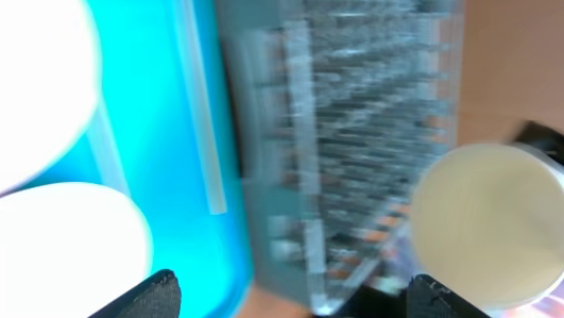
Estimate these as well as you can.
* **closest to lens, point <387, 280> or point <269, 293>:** point <269, 293>
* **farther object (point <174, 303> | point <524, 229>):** point <524, 229>
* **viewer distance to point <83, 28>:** 0.241 meters
